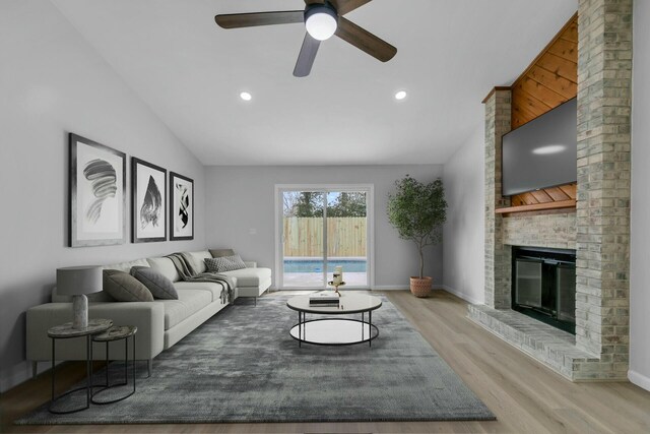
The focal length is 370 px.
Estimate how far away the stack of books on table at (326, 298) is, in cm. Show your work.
Edges: (308, 298), (340, 298)
True span ≈ 32.3 cm
Span in the image = 340 - 308 = 32 px
Depth = focal length · true span / span in the image = 370 · 32.3 / 32 = 373.5 cm
